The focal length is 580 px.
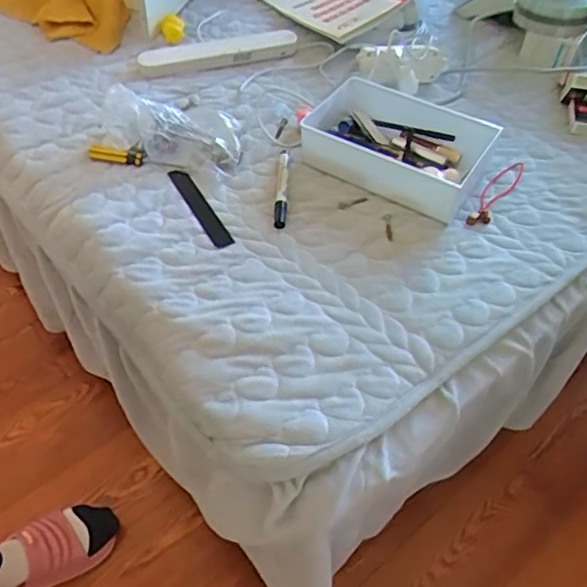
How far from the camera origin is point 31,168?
735mm

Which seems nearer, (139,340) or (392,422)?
(392,422)

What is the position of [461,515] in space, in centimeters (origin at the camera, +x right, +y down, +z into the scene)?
(27.6, 36.4, 95.8)

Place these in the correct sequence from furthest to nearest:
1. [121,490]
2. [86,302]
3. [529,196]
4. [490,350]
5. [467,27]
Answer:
[467,27], [121,490], [529,196], [86,302], [490,350]

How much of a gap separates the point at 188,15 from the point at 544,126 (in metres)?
0.602

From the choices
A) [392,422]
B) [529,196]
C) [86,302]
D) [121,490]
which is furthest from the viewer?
[121,490]

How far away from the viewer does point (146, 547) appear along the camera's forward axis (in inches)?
35.21

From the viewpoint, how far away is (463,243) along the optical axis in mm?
691

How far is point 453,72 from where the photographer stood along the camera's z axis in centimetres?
91.9

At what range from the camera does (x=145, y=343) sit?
0.607 m

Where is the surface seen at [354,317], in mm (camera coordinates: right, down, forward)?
(64, 25, 616)

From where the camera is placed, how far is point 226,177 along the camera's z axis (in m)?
0.738

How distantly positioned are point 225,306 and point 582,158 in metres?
0.550

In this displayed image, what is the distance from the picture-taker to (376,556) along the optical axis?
3.005ft

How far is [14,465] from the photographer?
0.951 meters

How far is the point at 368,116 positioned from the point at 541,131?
272mm

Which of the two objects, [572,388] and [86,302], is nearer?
[86,302]

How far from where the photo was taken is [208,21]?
954 millimetres

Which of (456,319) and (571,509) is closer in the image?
(456,319)

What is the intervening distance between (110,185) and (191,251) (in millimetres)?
152

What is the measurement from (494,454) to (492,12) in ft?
2.533

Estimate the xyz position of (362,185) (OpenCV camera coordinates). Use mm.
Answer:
(88, -137, 739)

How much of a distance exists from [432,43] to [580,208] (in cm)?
35.5
